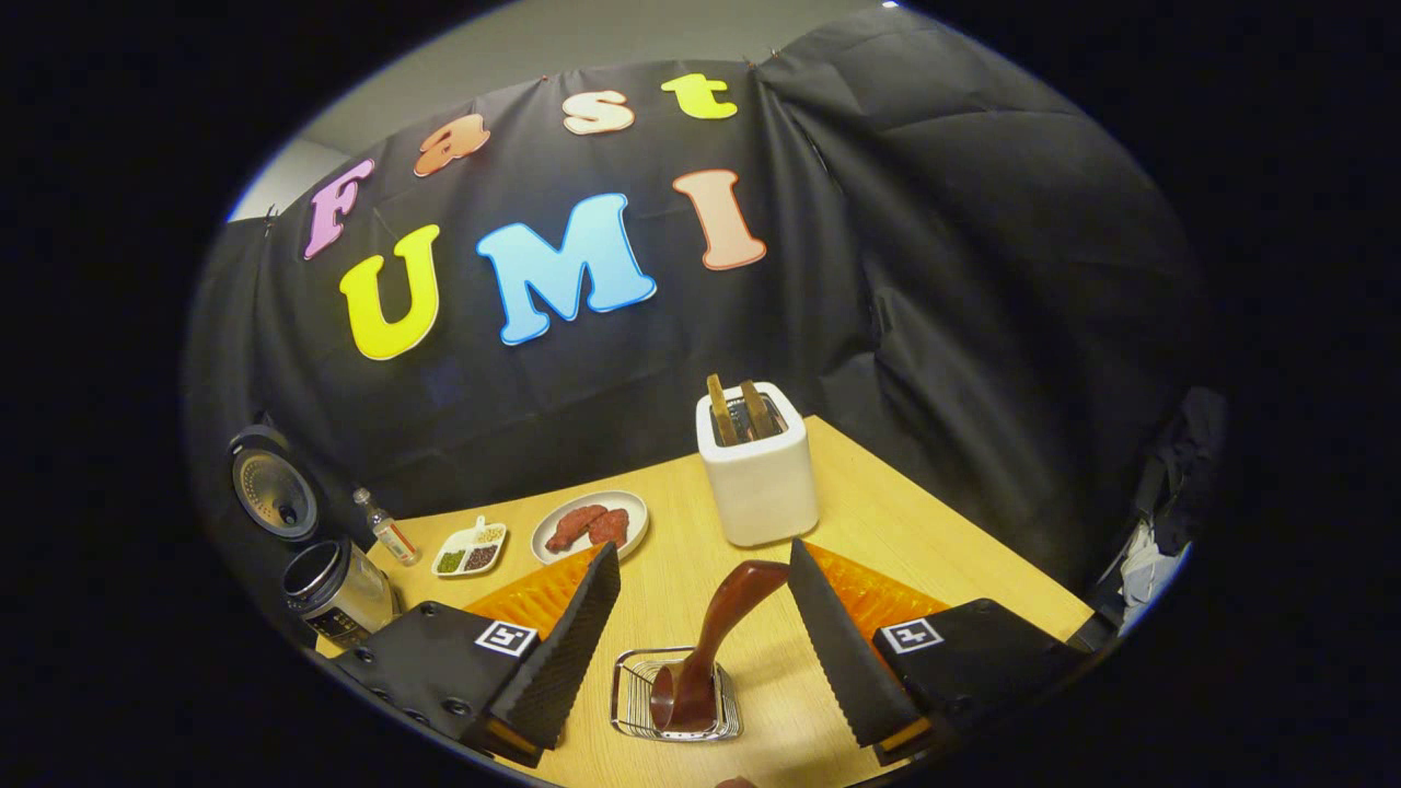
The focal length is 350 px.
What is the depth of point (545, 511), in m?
0.598
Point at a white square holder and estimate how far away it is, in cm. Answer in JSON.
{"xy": [761, 468], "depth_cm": 36.1}
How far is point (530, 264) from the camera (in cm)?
66.2
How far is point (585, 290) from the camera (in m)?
0.709
